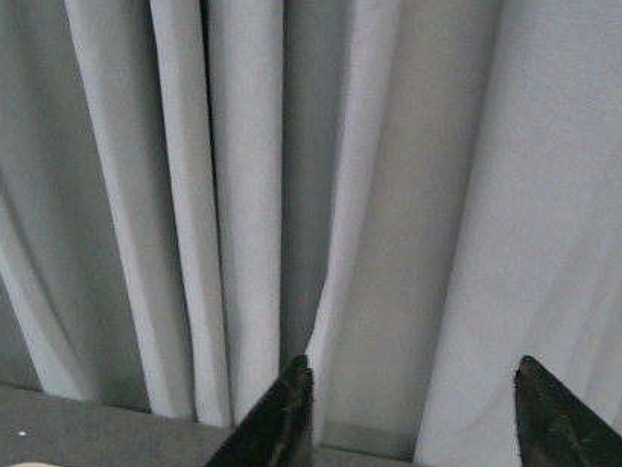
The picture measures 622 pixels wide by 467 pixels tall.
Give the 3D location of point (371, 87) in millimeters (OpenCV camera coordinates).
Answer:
(30, -72, 297)

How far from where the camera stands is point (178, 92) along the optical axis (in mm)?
321

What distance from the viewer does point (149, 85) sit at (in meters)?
0.342

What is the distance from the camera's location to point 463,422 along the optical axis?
0.407m

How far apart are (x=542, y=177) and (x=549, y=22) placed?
0.239ft

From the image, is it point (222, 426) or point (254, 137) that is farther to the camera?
point (222, 426)

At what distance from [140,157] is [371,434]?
27.0 cm

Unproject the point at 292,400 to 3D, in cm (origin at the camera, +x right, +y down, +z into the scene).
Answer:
(-0.2, 2.3, 8.4)

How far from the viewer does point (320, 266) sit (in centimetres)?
38.7

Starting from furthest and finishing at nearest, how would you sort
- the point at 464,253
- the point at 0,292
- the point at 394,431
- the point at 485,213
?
the point at 0,292, the point at 394,431, the point at 464,253, the point at 485,213

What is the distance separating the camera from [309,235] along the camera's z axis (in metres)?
0.378

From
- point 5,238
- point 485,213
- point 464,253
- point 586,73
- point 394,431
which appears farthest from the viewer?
point 394,431

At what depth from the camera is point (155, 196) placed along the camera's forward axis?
376mm

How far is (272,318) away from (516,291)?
159mm

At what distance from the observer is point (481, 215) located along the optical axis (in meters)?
0.328

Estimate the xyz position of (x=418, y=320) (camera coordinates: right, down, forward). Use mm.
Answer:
(73, 58, 403)

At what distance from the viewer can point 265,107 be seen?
0.316 m

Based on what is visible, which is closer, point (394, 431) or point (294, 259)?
point (294, 259)

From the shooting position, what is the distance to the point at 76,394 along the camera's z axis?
507 mm

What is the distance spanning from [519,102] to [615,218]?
0.244 feet

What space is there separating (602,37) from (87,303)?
395mm

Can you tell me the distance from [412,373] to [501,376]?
78mm

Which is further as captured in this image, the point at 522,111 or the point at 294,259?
the point at 294,259
